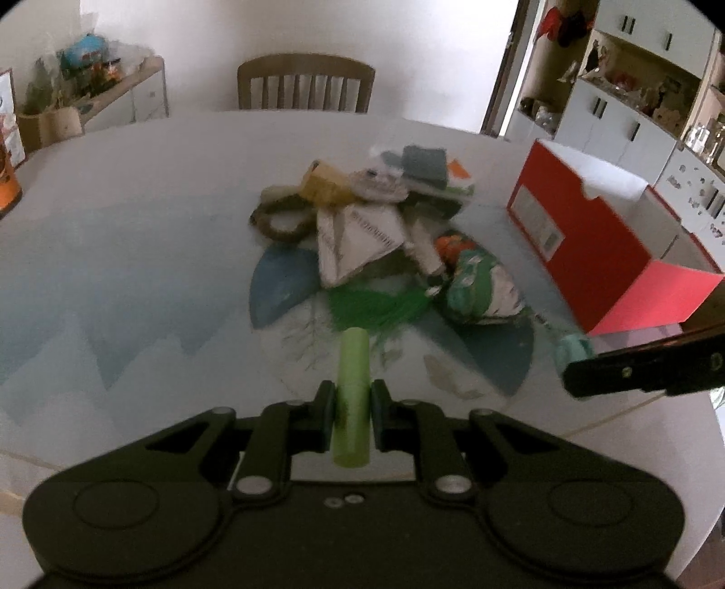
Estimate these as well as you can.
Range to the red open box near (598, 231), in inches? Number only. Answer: 9.9
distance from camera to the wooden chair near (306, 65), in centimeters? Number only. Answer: 97.3
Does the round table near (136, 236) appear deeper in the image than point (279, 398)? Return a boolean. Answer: true
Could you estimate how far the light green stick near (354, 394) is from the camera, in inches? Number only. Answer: 5.3
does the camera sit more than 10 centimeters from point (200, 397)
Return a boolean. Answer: true
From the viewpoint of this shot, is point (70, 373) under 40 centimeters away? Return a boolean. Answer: true
